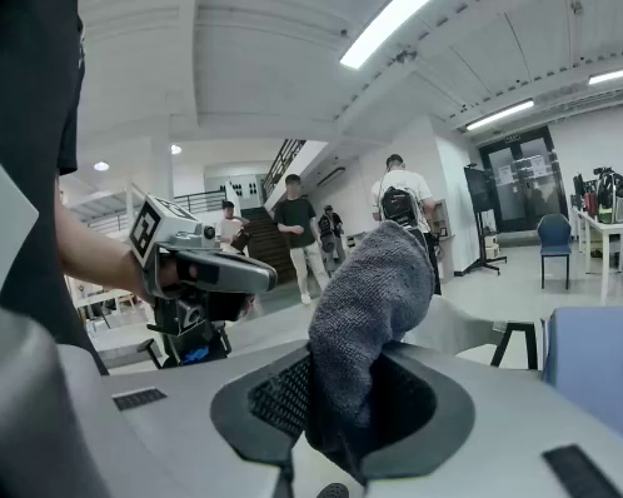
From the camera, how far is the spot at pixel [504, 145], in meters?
2.865 m
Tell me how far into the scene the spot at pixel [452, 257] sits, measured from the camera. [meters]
2.650 m
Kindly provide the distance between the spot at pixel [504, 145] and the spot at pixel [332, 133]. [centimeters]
444.8 cm
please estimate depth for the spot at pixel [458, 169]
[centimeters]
273.8 cm
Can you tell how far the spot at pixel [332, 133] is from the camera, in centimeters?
276.6 cm
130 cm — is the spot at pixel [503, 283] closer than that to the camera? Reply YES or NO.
NO
